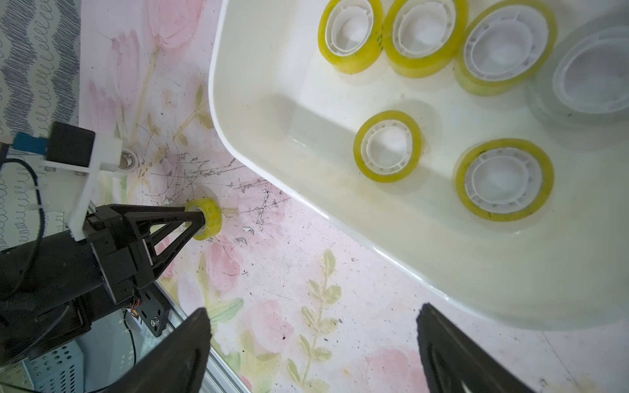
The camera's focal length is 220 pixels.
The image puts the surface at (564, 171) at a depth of 13 cm.
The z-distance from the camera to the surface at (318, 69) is 19 cm.
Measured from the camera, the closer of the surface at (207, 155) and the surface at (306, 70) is the surface at (306, 70).
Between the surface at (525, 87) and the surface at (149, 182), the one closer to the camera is the surface at (525, 87).
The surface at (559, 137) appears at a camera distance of 13 cm.
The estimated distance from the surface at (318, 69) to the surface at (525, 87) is 14 cm.
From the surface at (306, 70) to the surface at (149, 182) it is 29 cm.
